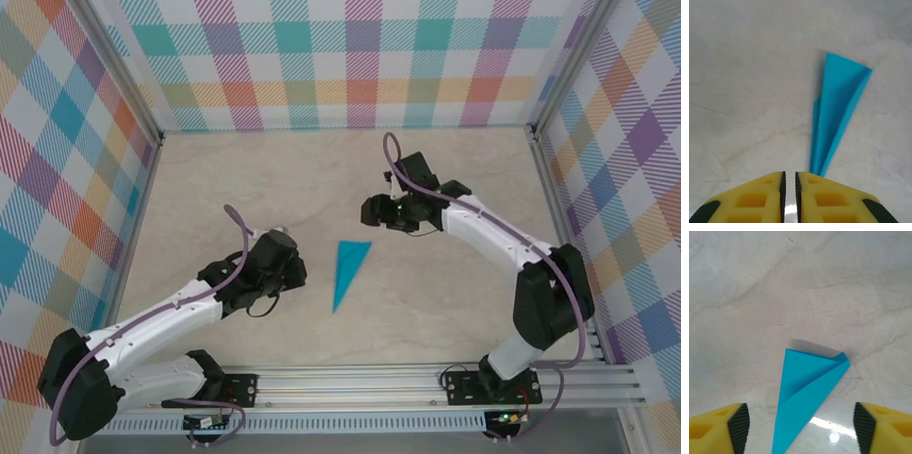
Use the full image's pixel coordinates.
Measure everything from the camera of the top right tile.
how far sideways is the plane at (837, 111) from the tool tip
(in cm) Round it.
Right by 6 cm.
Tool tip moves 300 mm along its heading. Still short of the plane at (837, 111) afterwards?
No.
